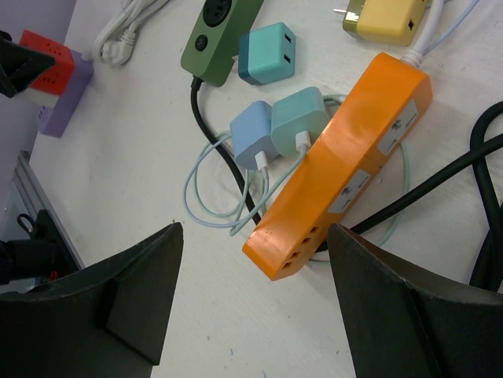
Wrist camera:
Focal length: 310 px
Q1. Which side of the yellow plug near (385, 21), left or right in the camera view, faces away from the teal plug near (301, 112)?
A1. right

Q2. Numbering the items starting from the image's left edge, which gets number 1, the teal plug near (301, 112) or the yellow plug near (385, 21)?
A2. the teal plug

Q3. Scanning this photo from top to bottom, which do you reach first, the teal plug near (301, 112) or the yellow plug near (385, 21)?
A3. the yellow plug

